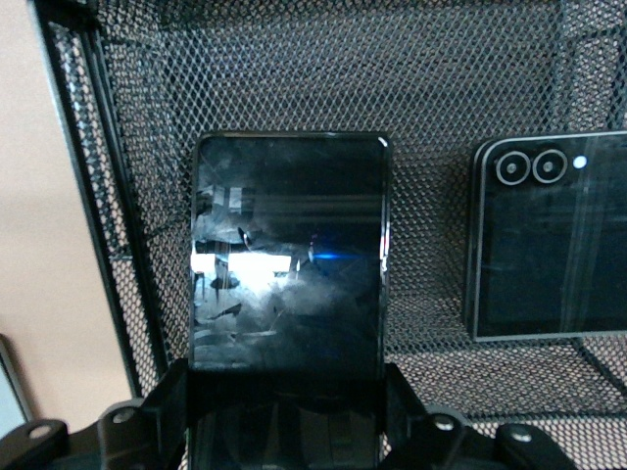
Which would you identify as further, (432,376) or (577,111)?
(577,111)

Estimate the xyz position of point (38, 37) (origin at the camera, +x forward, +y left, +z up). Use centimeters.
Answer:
(11.5, 8.5, 6.1)

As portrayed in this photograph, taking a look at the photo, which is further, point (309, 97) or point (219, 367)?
point (309, 97)

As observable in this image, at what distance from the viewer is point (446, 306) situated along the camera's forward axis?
0.992 feet

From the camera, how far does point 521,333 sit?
154mm

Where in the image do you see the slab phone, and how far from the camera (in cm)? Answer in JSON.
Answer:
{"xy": [290, 259], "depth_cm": 13.3}

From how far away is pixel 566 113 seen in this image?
0.848 feet

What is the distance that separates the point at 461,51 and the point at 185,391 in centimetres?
25.9

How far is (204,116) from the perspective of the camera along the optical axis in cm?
26.3

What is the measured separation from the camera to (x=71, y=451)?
10.1cm

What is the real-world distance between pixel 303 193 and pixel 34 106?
247 mm

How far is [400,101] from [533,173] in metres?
0.146

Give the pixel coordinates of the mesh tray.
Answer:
[294,69]

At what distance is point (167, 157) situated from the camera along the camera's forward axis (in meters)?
0.202

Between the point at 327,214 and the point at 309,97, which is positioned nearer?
the point at 327,214

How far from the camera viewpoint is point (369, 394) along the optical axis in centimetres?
13.1

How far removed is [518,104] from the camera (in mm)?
261

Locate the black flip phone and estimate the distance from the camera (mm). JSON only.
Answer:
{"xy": [549, 235], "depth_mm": 142}

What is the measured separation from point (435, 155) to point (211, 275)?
198mm

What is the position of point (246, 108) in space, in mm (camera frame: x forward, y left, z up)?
(262, 48, 89)
